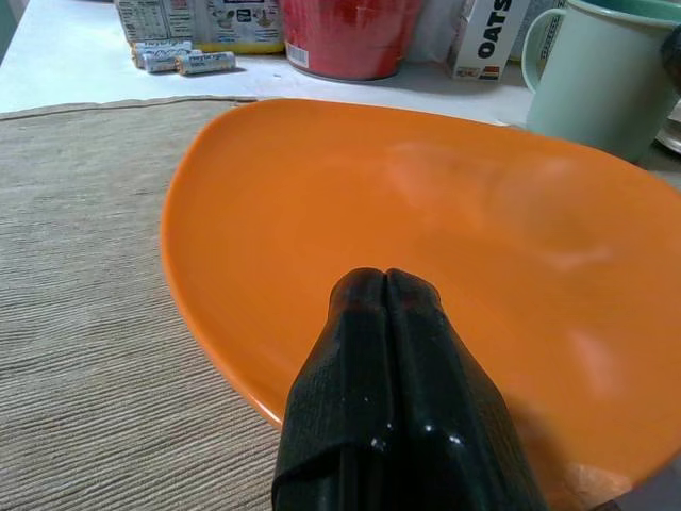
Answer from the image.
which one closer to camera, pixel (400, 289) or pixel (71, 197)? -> Pixel (400, 289), by the look of it.
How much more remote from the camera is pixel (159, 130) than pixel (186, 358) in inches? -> Roughly 4.6in.
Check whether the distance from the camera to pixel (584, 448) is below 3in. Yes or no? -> no
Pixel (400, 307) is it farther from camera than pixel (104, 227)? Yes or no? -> no
